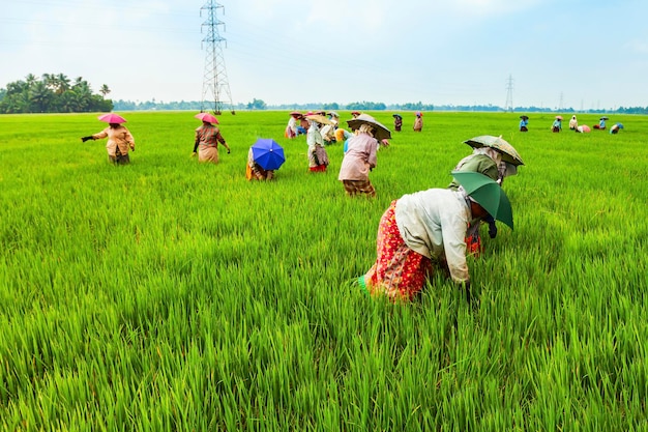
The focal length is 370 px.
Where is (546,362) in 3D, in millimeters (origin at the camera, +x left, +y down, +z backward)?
(-852, 560, -1427)

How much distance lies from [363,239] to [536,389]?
1.83 metres

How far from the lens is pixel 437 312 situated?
5.98ft

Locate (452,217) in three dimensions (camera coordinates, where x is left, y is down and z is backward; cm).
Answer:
(-63, 1, -183)

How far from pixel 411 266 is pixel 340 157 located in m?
6.60

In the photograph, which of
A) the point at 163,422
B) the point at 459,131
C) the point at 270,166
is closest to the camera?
the point at 163,422

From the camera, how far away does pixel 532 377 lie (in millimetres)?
1361

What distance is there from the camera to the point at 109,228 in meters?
3.51

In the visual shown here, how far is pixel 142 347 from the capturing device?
167 cm

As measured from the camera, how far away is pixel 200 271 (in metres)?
2.40

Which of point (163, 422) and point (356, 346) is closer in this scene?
point (163, 422)

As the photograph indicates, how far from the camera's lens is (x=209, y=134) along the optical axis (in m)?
7.45

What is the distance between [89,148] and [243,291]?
10.4 m

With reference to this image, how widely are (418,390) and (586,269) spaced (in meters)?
1.60

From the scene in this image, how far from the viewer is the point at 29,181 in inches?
217

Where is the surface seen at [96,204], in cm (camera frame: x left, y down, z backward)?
(263, -13, -430)

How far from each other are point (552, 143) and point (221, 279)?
12.2 metres

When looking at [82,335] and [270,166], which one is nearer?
[82,335]

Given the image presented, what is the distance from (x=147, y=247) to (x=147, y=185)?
2.93 m

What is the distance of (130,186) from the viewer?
5.34 m

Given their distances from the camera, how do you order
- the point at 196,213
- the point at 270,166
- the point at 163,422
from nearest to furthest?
the point at 163,422
the point at 196,213
the point at 270,166

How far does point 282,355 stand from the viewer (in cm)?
147
